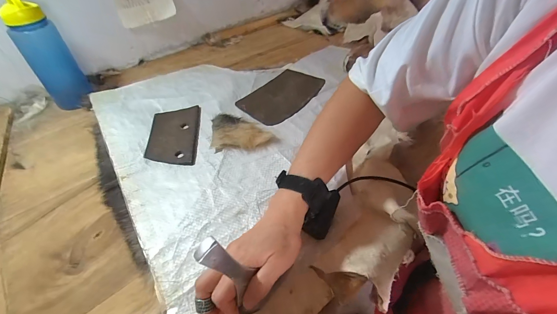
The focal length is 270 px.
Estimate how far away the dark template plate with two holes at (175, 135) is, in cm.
54.5
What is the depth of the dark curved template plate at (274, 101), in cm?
63.2
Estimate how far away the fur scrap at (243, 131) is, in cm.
53.1
